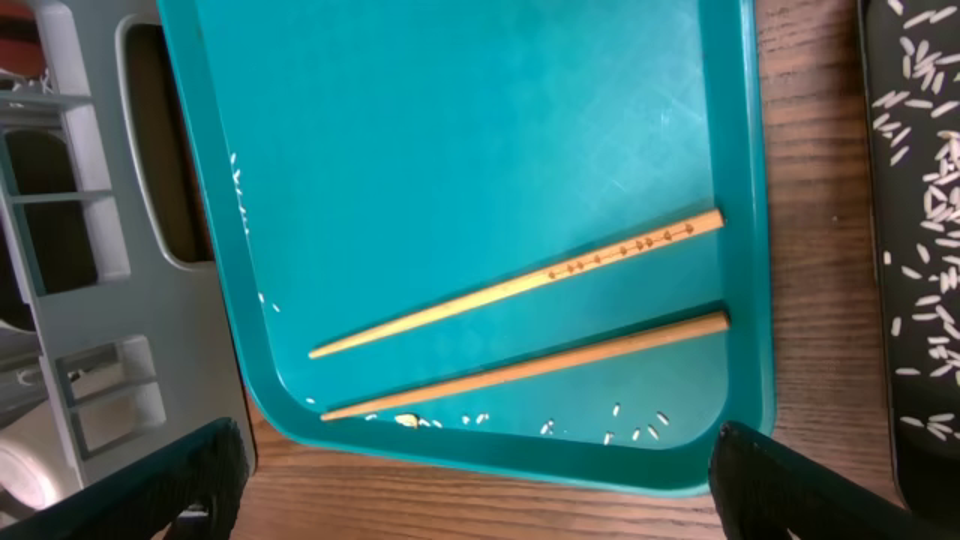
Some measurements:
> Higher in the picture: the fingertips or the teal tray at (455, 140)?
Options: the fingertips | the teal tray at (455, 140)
the teal tray at (455, 140)
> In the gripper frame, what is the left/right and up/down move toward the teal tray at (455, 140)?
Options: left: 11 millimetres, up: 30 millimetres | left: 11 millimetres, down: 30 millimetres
left: 11 millimetres, up: 30 millimetres
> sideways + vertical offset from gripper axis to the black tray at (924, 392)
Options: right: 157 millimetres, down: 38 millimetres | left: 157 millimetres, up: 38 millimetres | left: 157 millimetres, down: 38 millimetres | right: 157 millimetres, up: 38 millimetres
right: 157 millimetres, down: 38 millimetres
